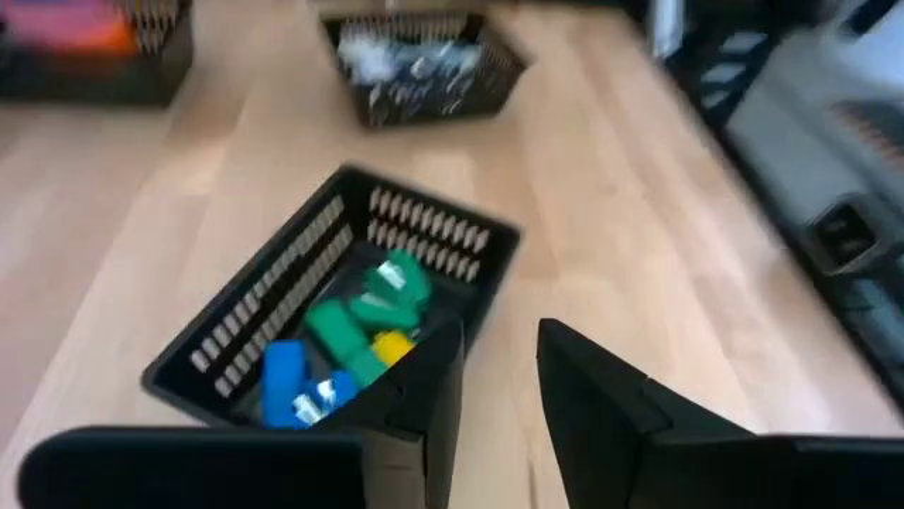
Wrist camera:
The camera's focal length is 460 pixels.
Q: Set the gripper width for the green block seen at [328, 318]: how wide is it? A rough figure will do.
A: I'd estimate 2 cm.
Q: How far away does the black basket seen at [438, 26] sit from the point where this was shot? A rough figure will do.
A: About 43 cm.
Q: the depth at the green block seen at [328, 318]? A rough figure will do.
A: Maybe 24 cm.
